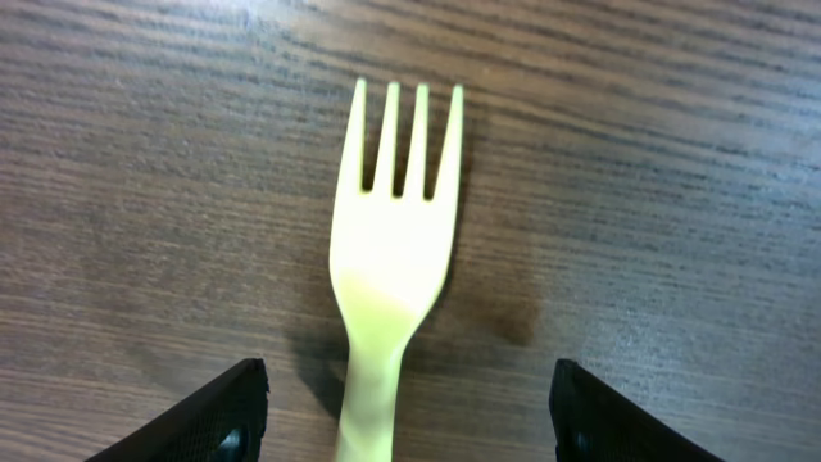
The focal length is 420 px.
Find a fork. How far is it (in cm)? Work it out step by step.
Position in the image: (391, 231)
Edge pixels: (330, 266), (444, 278)
Span in pixels = √((444 - 330)² + (278 - 266)²) = 115 px
Actual span ≈ 2.5 cm
Distance = focal length × actual span / span in pixels = 420 × 2.5 / 115 = 9.1 cm
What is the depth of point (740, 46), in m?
0.076
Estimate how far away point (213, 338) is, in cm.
11.2
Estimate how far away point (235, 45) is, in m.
0.080
